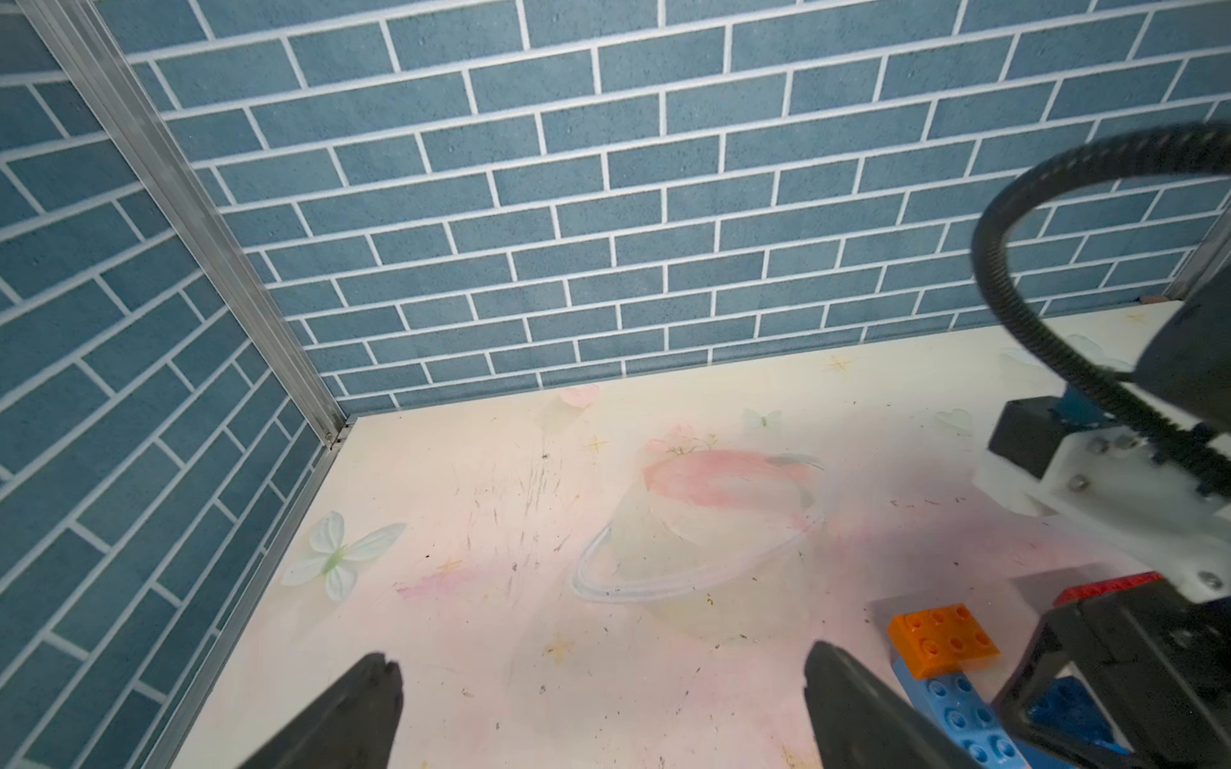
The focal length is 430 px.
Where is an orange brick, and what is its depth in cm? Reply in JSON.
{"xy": [938, 639], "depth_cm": 26.4}
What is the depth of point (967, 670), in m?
0.29
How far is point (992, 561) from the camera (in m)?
0.34
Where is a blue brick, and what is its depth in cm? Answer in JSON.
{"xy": [891, 126], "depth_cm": 43.9}
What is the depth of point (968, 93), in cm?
42.4
